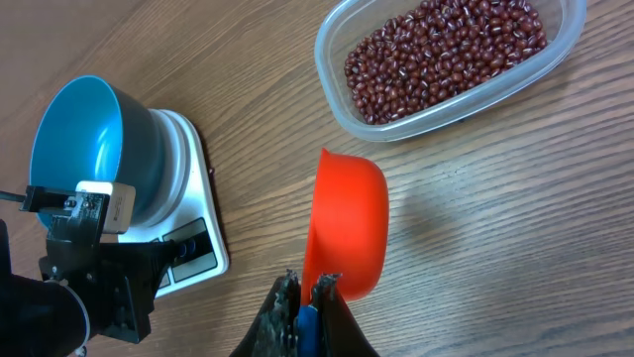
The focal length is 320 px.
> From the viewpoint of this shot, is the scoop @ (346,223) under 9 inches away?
Yep
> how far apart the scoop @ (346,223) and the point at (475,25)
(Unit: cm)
19.4 centimeters
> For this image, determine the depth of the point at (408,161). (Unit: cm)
27.5 centimeters
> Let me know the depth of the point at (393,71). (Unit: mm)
244 millimeters
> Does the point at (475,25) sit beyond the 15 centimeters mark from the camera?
Yep
